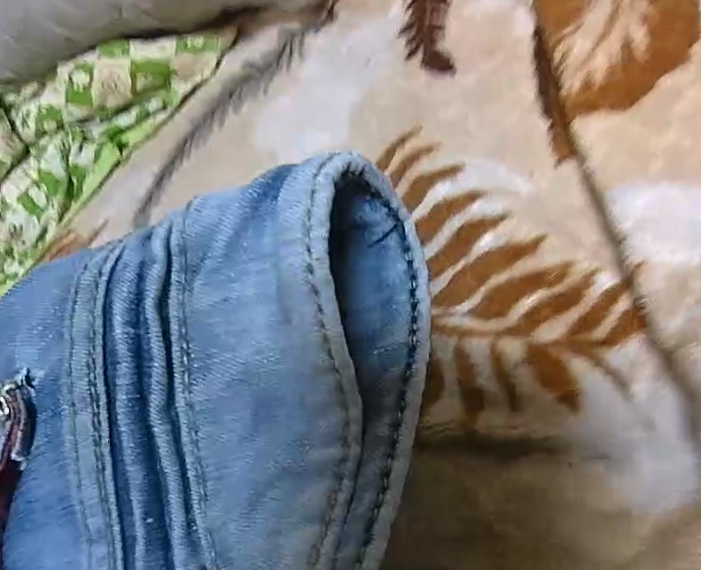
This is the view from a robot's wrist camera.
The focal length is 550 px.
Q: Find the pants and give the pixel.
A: (x=214, y=424)
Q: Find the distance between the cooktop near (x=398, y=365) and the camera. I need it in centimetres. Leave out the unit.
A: Not in this picture
